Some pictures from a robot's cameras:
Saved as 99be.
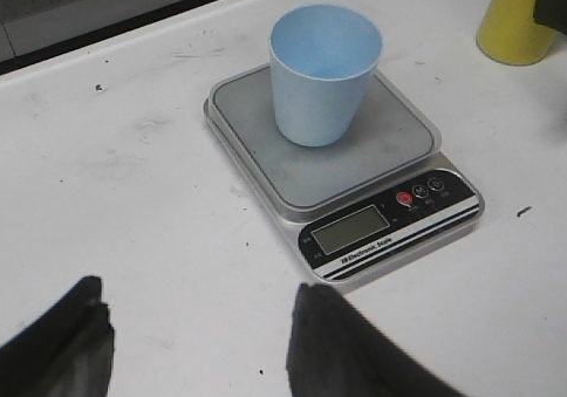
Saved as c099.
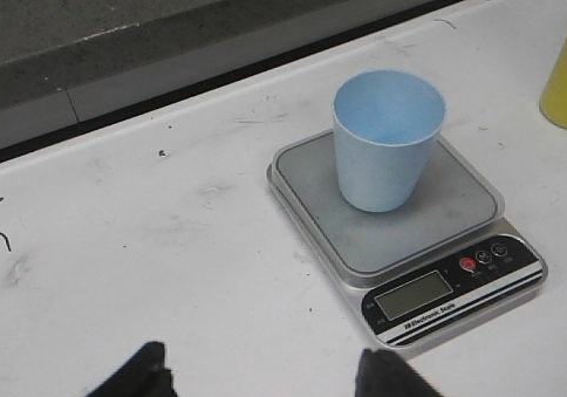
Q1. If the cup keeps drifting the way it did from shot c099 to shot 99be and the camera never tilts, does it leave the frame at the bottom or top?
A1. top

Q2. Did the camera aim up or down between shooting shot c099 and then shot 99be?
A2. down

